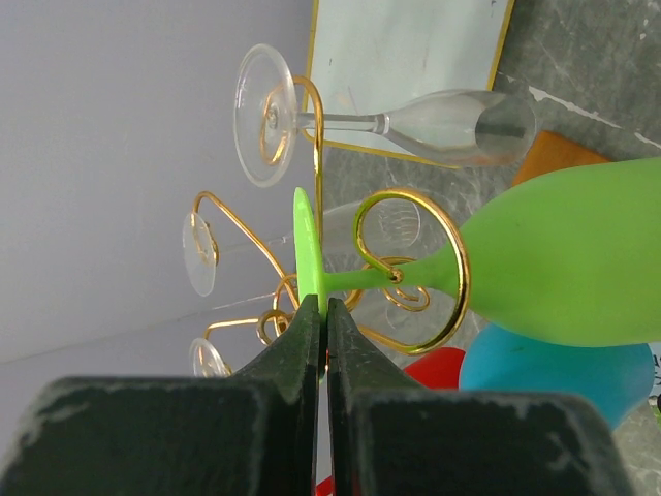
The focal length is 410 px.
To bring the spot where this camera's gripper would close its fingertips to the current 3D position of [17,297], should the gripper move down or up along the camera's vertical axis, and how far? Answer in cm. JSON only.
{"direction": "down", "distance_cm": 4.4}

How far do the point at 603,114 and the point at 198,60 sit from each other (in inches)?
17.46

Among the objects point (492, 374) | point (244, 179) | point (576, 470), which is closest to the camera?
point (576, 470)

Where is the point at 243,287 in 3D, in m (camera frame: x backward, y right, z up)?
(-0.793, -0.168, -0.072)

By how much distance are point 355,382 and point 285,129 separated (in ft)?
0.515

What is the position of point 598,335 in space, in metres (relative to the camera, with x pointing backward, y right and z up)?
(-0.163, 0.109, -0.034)

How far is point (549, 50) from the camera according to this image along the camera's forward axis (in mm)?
398

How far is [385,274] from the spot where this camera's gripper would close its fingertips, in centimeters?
2.3

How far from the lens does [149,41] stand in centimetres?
45.0

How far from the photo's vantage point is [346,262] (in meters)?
0.702

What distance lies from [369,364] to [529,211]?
0.351 feet

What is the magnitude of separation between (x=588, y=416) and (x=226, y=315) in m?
0.780

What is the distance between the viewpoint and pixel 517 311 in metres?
0.157

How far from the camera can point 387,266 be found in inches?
6.14

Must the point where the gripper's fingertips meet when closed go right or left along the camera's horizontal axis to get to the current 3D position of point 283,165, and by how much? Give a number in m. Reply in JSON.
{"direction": "left", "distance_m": 0.024}

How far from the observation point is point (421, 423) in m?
0.032

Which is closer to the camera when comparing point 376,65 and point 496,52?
point 496,52

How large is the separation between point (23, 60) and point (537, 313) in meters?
0.504

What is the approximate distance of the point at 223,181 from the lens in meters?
0.619

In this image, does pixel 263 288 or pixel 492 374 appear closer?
pixel 492 374

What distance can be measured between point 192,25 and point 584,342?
0.496m

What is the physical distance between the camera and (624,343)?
0.173m

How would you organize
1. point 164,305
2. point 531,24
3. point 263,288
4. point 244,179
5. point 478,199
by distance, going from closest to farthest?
point 531,24, point 478,199, point 244,179, point 164,305, point 263,288

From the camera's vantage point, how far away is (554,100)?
40.2 cm

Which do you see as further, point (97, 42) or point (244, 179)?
point (244, 179)

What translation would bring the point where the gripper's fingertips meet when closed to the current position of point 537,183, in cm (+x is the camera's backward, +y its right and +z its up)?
(-1.8, 8.5, 4.7)

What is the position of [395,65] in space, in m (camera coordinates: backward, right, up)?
(-0.449, 0.073, 0.207)
